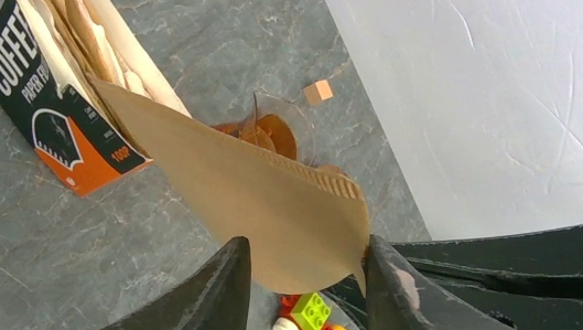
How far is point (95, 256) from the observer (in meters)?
0.418

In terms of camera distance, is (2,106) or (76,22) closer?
(76,22)

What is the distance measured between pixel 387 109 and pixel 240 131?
1.302 feet

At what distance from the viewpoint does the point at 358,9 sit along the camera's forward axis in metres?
0.743

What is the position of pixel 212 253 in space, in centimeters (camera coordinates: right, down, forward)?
(-8.2, 9.2, 49.4)

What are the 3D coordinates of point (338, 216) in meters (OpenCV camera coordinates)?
(0.014, 0.016, 0.143)

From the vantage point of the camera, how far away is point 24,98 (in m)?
0.369

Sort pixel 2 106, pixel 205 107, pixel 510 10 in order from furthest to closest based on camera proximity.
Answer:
pixel 510 10
pixel 205 107
pixel 2 106

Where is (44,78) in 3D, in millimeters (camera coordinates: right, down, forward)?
(-168, -58, 334)

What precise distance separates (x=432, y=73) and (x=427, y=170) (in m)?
0.158

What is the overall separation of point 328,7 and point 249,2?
16.6 cm

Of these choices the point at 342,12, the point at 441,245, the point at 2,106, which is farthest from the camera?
the point at 342,12

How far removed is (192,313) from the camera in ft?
0.281

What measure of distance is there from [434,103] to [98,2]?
1.715ft

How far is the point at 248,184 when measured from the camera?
5.89 inches

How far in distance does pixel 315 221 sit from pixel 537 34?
0.578 meters

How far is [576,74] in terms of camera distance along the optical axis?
58.9 centimetres

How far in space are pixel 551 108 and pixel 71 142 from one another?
0.577m

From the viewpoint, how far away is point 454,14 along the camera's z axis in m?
0.658

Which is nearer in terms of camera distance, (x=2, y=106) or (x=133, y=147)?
(x=133, y=147)

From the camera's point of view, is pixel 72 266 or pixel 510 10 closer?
pixel 72 266

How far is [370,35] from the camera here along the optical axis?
746 mm

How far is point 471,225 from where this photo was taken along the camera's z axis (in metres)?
0.759
